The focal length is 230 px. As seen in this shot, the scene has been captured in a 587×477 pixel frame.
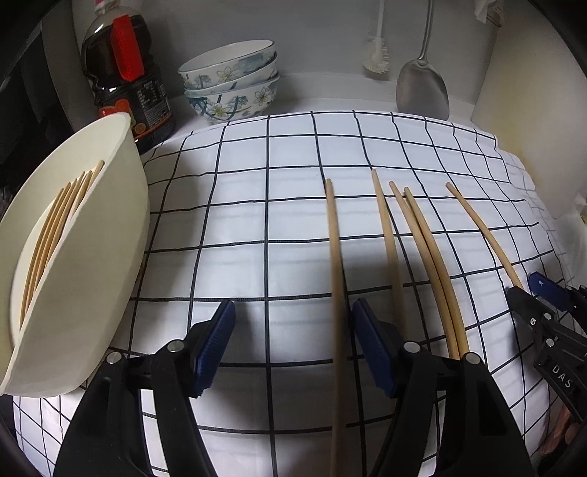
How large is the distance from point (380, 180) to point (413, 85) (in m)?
0.169

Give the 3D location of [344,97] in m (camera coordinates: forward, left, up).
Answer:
(0.299, -0.082, 0.238)

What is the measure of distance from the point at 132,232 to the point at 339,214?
145 millimetres

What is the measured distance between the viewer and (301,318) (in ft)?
0.405

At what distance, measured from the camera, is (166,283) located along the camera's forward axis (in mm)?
135

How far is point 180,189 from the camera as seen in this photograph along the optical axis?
0.181 meters

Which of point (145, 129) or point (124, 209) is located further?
point (145, 129)

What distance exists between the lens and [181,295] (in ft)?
0.428

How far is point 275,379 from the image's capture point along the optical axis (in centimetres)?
10.5

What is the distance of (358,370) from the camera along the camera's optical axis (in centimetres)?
10.6

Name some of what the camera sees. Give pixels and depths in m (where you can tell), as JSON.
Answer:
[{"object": "cream holder", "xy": [92, 264]}, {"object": "metal spatula", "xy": [421, 88], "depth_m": 0.206}, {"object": "white checked cloth", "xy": [256, 220], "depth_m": 0.162}, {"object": "dark sauce bottle", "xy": [125, 73]}, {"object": "brush", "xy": [375, 55]}]

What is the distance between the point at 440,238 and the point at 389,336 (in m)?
0.111

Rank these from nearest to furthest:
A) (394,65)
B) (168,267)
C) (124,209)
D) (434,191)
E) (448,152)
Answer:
(124,209) → (168,267) → (434,191) → (448,152) → (394,65)

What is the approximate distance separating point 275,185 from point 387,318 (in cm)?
13.2

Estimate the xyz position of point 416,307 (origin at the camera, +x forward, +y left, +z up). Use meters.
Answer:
(0.123, -0.077, -0.039)

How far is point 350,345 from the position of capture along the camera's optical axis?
0.114 metres

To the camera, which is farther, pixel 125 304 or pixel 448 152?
pixel 448 152

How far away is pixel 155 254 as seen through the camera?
14.8 centimetres
